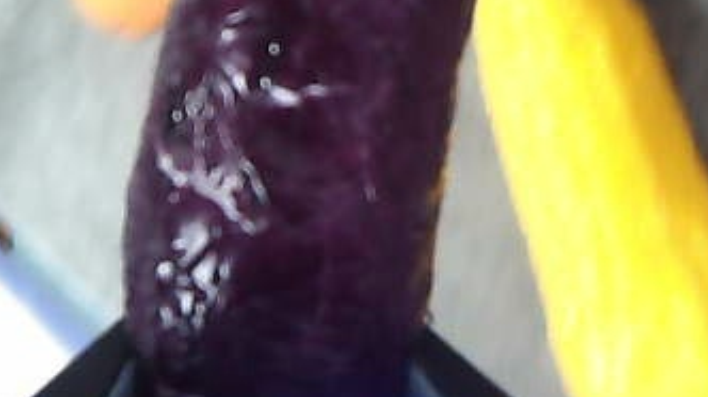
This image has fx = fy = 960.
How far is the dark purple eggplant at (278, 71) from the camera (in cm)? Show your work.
True span ~ 3.2 cm
Endpoints: (162, 48), (452, 107)
Apparent span = sqrt((452 - 162)**2 + (107 - 48)**2) = 296 px
Depth = focal length * true span / apparent span = 960 * 3.2 / 296 = 10.4 cm
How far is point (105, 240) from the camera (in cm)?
40.6
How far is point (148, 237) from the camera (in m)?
0.104
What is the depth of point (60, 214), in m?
0.430
